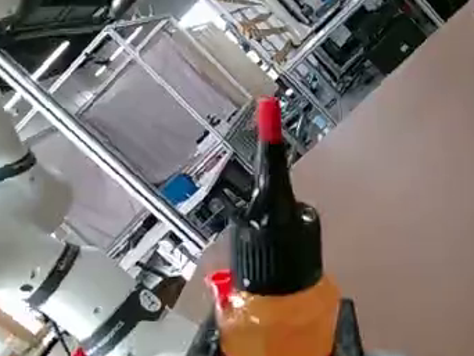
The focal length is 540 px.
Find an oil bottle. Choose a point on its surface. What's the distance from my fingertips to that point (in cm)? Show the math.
Where the fingertips would meet: at (287, 320), depth ≈ 15.6 cm
Oil bottle: at (279, 306), depth ≈ 11.3 cm
Forward = object depth - fingertip depth = 11.3 - 15.6 = -4.3 cm
Right of the fingertips ≈ 0.1 cm
Down from the fingertips ≈ -1.8 cm
Total distance = √(forward² + right² + down²) = √((-4.3)² + 0.1² + (-1.8)²) = 4.7 cm
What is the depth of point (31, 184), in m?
0.727
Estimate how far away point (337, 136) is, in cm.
124.2
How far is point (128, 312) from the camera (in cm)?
74.6
